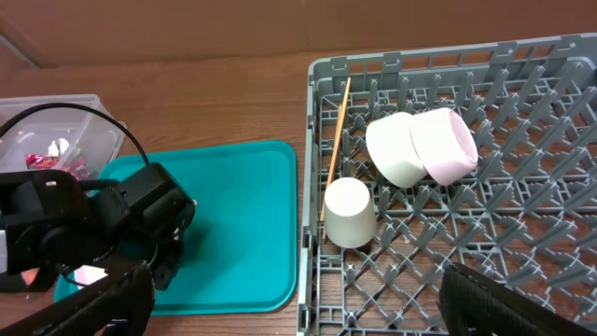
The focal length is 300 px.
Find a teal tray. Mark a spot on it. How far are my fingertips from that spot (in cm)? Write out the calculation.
Where the fingertips would meet: at (295, 278), depth ≈ 9.5 cm
Teal tray: at (235, 278), depth ≈ 47.5 cm
Ahead = object depth - fingertip depth = 47.5 - 9.5 = 38.0 cm
Right of the fingertips ≈ -9.5 cm
Down from the fingertips ≈ 14.1 cm
Total distance = √(ahead² + right² + down²) = √(38.0² + (-9.5)² + 14.1²) = 41.6 cm
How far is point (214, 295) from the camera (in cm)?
46.7
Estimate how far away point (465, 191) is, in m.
0.421
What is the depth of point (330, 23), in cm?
66.2
